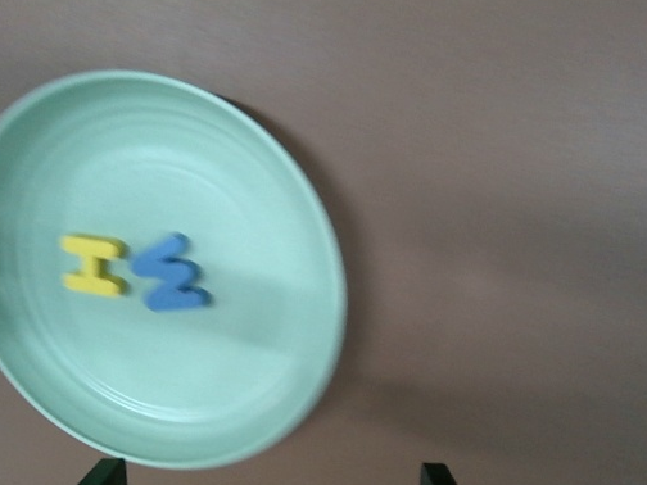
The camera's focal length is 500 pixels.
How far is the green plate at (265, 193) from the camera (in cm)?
23.6
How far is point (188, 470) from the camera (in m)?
0.307
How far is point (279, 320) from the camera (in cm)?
25.6
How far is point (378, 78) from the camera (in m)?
0.220
